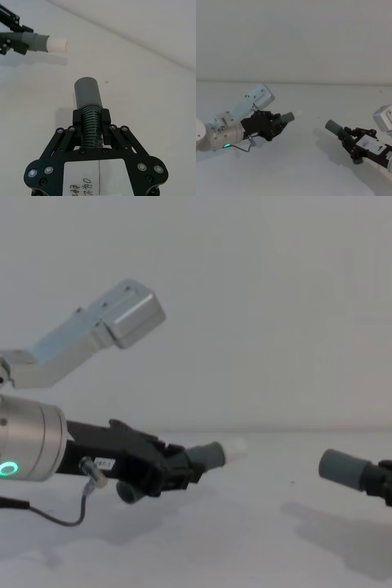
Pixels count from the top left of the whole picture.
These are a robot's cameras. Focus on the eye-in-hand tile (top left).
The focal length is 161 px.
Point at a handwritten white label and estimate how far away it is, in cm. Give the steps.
Location: (92, 179)
Edge pixels: (63, 177), (128, 177)
Size in pixels = 128 − 63 = 65 px
Actual size ≈ 4.1 cm
Distance from the camera = focal length × actual size ÷ size in pixels = 161 × 4.1 ÷ 65 = 10.2 cm
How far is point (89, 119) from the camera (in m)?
0.169
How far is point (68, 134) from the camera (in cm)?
14.9
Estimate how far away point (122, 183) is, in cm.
9.8
